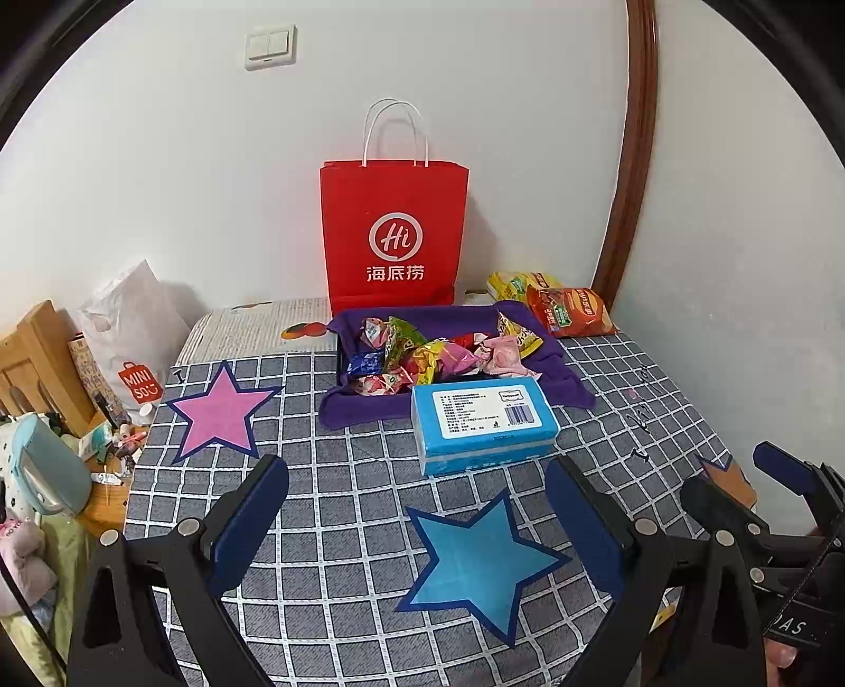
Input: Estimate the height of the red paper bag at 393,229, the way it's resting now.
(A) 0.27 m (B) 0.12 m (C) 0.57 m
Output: A
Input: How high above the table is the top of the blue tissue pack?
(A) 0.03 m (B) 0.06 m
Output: B
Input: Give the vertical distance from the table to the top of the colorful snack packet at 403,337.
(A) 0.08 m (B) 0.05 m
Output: A
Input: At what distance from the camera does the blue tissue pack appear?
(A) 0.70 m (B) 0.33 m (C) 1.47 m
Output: B
